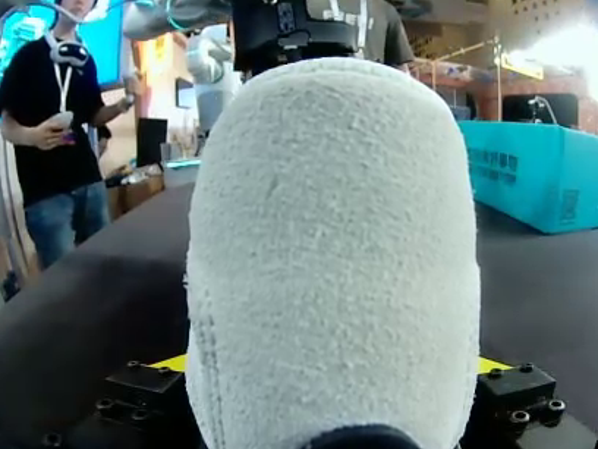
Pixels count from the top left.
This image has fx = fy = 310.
Estimate how far from the lens the surface at (213, 156) is. [centimeters] Just the number.
6.0

Estimate how far from the lens the surface at (534, 75) is. [centimeters] Just the number.
403.0

Estimate how far from the lens the surface at (307, 338) is. [centimeters] Just the number.
4.7

Estimate how far from the lens the surface at (167, 176) is. [centimeters] Just the number.
131.7

Estimate how far from the lens the surface at (170, 348) is. [centimeters] Just the number.
17.1

Estimate how far from the lens the surface at (148, 87) is. [centimeters] Just the number.
397.9

